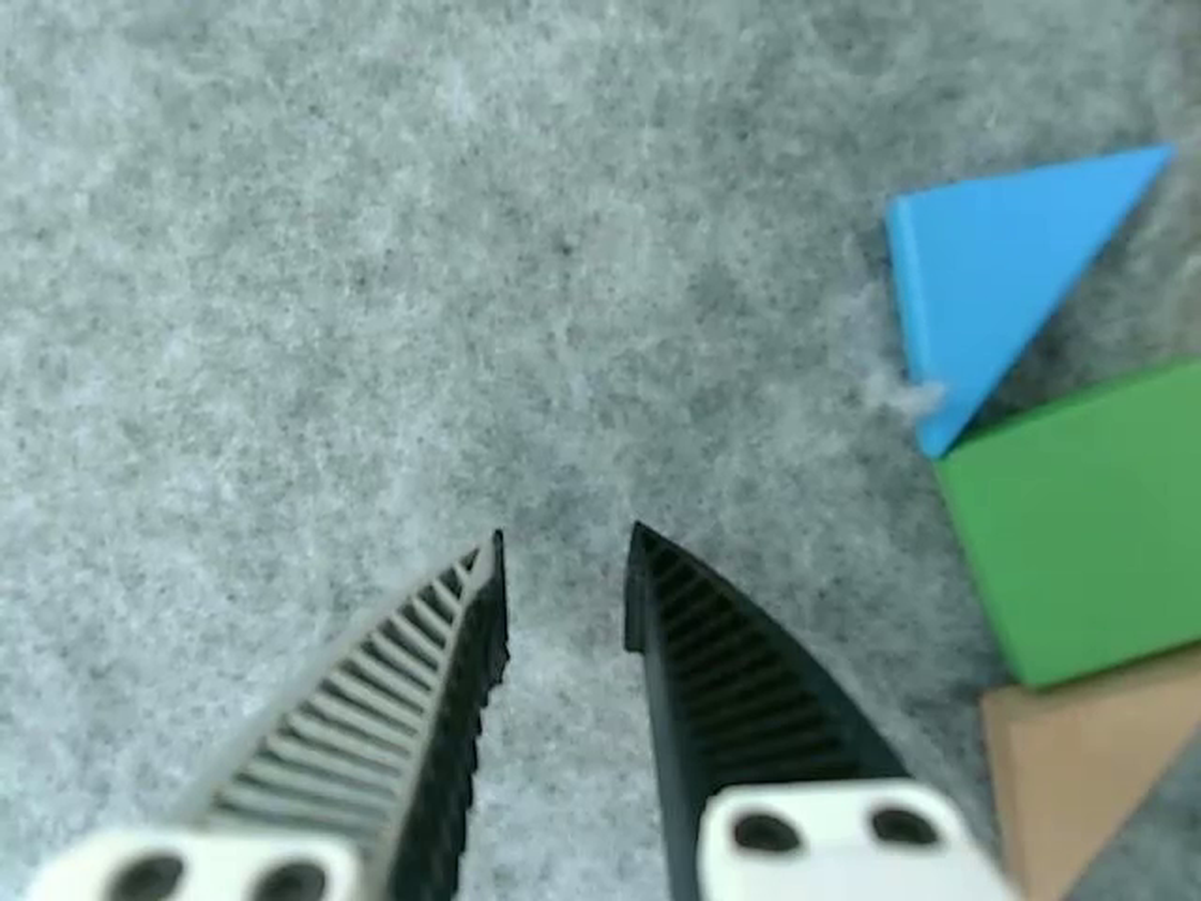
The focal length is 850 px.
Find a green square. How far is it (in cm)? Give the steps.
Position in the image: (1074, 502)
Endpoints: (1063, 401), (1142, 655)
Size in pixels = sqrt((1142 - 1063)^2 + (655 - 401)^2) = 266 px
Real size ≈ 3.6 cm
Depth = focal length * real size / size in pixels = 850 * 3.6 / 266 = 11.5 cm
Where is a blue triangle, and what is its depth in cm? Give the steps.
Position in the image: (989, 252)
Endpoints: (910, 195), (1056, 307)
Size in pixels = sqrt((1056 - 910)^2 + (307 - 195)^2) = 184 px
Real size ≈ 2.3 cm
Depth = focal length * real size / size in pixels = 850 * 2.3 / 184 = 10.6 cm
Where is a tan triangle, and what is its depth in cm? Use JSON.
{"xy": [1081, 749], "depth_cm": 11.6}
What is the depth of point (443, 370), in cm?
12.6
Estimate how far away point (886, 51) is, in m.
0.113
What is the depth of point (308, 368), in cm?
12.7
